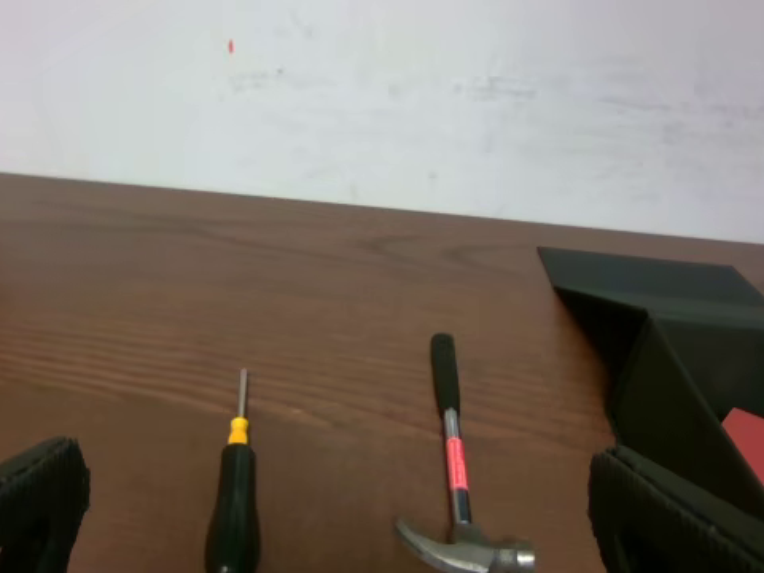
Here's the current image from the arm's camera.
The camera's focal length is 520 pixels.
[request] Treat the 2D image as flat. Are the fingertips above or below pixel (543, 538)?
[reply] Above.
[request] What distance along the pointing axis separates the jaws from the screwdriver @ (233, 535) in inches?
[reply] 3.7 inches.
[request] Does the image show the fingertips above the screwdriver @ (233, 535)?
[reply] Yes.
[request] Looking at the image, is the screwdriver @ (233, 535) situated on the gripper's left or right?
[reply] Left.
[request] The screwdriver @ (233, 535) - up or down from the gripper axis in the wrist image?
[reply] Down.
